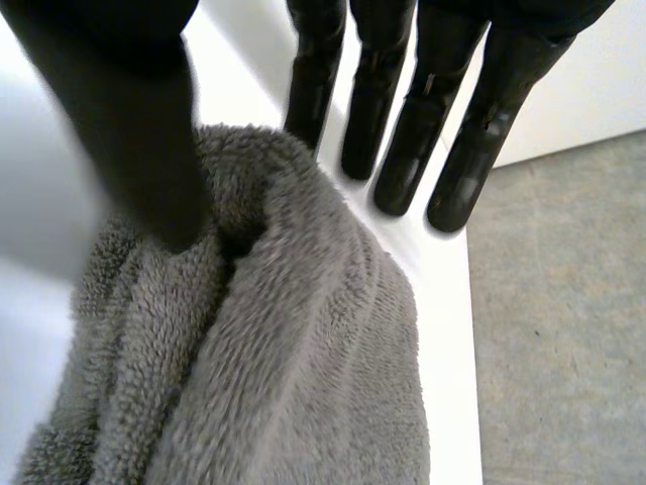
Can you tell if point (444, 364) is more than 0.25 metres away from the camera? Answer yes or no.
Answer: yes
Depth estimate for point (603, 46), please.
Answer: approx. 0.65 metres
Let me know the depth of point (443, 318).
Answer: approx. 0.58 metres
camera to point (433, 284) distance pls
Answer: approx. 0.58 metres
